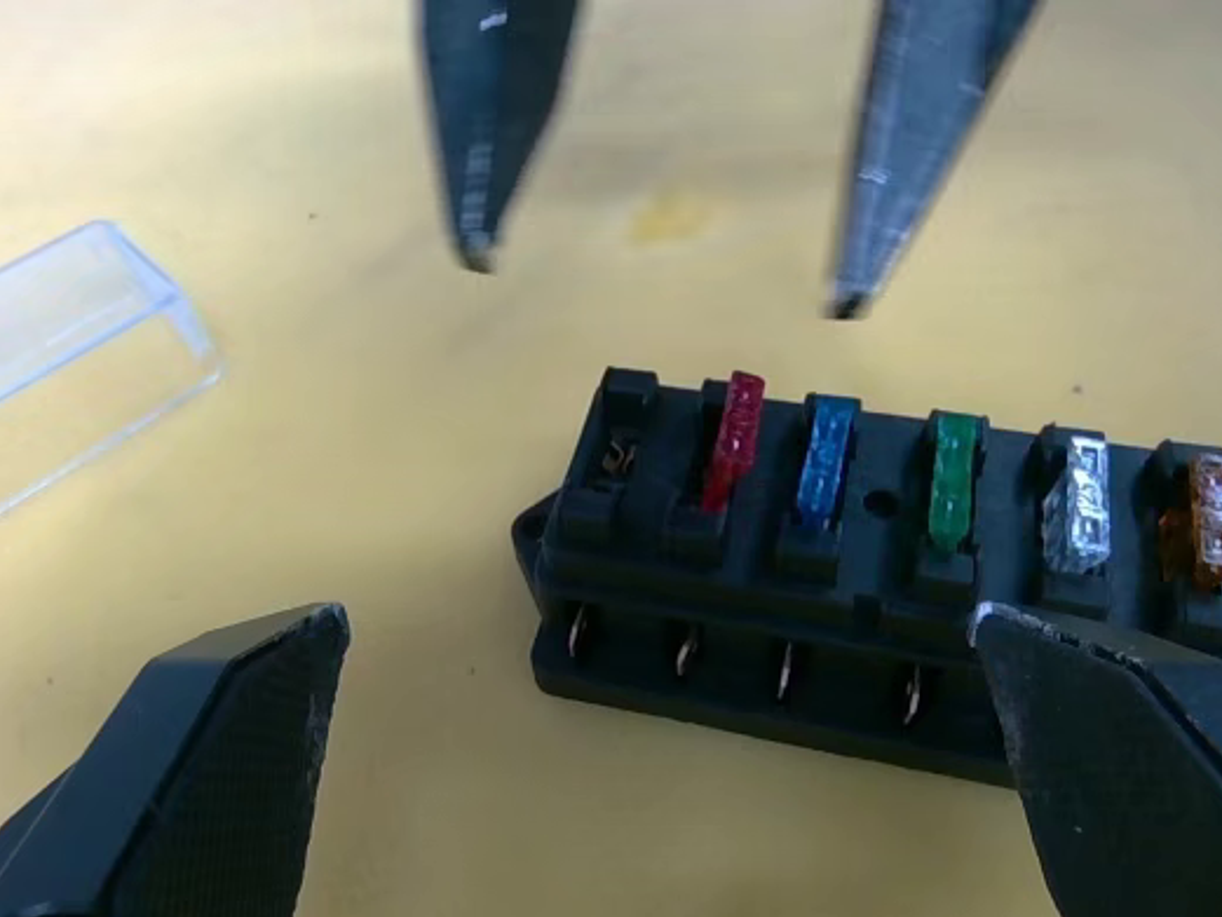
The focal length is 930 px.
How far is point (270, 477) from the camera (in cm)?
17.7
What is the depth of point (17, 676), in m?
0.16
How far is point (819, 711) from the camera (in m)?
0.14
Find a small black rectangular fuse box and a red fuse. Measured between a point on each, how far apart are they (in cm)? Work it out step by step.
Small black rectangular fuse box: at (768, 615), depth ≈ 12.8 cm
Red fuse: at (730, 458), depth ≈ 13.0 cm
Gap across the image ≈ 2.2 cm
Depth gap = 13.0 - 12.8 = 0.2 cm
Total distance = √(gap across the image² + depth gap²) = √(2.2² + 0.2²) = 2.2 cm
